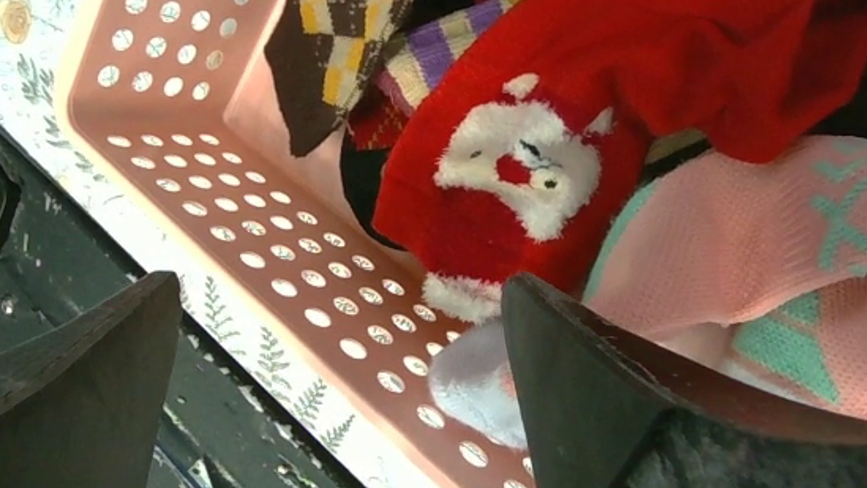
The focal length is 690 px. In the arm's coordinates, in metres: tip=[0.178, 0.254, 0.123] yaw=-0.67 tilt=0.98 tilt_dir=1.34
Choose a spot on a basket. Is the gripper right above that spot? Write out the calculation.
Basket: at (168, 100)
Where the gripper would land: (447, 262)
Offset right in the image ~ -0.132 m
Offset up in the image ~ 0.059 m
Image right, in the arm's axes = (cos(yaw), sin(yaw)) = (cos(-0.67), sin(-0.67)) = (0.784, -0.621)
Image up, in the arm's axes = (-sin(yaw), cos(yaw)) = (0.621, 0.784)
Move = offset right * image right + offset up * image up = -0.132 * (0.784, -0.621) + 0.059 * (0.621, 0.784) = (-0.067, 0.128) m
New position = tip + move = (0.178, 0.254) + (-0.067, 0.128) = (0.111, 0.382) m
Length of the move = sqrt((-0.067)**2 + 0.128**2) = 0.144 m
Lined up (within 0.02 m)? 0.144 >= 0.02, so no
